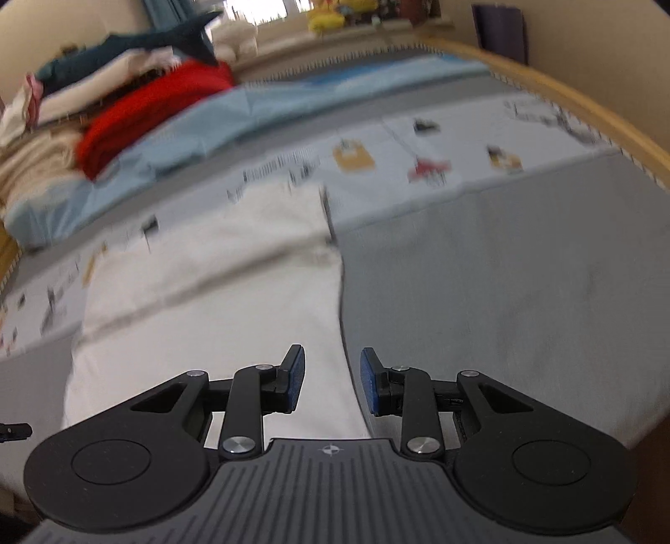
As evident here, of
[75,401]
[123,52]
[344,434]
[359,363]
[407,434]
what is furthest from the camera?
[123,52]

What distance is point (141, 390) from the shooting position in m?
0.314

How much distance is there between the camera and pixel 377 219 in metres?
0.398

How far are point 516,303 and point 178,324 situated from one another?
1.284 feet

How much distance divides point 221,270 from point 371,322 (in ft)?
0.698

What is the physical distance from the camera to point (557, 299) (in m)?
0.258

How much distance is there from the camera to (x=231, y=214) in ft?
1.608

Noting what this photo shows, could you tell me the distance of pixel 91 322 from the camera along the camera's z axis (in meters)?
0.405

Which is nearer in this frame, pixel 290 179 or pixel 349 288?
pixel 349 288

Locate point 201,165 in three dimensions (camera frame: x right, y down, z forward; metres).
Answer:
(-0.326, -0.291, 0.698)

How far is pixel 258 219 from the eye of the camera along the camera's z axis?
45.5 centimetres

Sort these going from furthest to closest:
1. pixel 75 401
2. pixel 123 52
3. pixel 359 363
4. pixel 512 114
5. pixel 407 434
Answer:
pixel 123 52 > pixel 512 114 > pixel 75 401 > pixel 359 363 > pixel 407 434

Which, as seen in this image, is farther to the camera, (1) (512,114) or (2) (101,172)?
(2) (101,172)

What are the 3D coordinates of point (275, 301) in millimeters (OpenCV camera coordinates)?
(-63, 21, 349)

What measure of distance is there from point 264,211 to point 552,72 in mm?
1201

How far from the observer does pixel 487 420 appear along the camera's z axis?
0.062 m

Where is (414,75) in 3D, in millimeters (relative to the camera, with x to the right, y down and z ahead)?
(228, -570, 712)

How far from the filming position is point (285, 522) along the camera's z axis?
3.8 cm

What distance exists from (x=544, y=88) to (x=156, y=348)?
0.936 m

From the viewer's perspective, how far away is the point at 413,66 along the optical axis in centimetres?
79.0

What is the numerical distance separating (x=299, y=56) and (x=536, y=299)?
4.238ft

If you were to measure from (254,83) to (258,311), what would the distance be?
1196 millimetres
